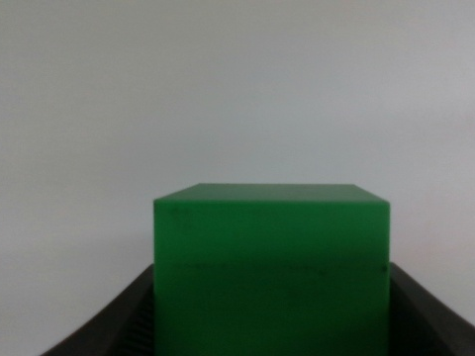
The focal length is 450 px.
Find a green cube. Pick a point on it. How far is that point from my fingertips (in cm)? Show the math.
Where the fingertips would meet: at (276, 301), depth ≈ 11.9 cm
Green cube: at (271, 250), depth ≈ 9.6 cm
Ahead = object depth - fingertip depth = 9.6 - 11.9 = -2.3 cm
Right of the fingertips ≈ -0.2 cm
Down from the fingertips ≈ -1.7 cm
Straight-line distance = √(ahead² + right² + down²) = √((-2.3)² + (-0.2)² + (-1.7)²) = 2.9 cm
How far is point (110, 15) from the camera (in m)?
0.238
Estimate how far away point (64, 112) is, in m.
0.239
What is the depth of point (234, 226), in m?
0.095
